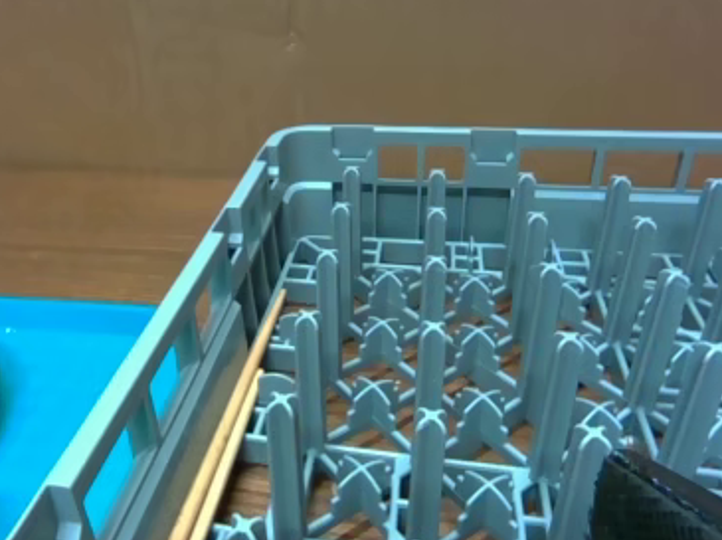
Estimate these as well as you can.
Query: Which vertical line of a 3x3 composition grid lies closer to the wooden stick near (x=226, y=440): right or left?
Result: Left.
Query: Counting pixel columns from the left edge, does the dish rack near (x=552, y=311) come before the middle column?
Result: No.
